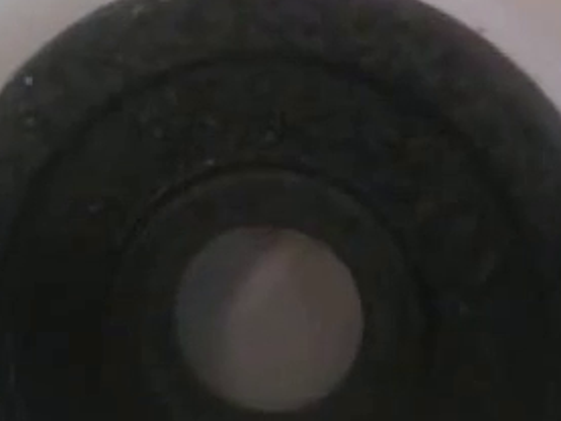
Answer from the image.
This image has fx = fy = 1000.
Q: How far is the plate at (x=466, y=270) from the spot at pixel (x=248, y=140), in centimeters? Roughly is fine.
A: 3cm.
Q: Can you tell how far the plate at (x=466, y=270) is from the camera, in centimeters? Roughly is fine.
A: 12cm.
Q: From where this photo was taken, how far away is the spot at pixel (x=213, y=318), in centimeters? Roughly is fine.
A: 14cm.
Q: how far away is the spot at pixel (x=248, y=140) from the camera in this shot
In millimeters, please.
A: 117mm.
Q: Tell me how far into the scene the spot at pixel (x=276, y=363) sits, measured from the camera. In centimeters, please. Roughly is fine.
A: 14cm.
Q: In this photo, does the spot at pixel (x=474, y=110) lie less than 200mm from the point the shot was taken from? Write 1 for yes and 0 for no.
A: 1
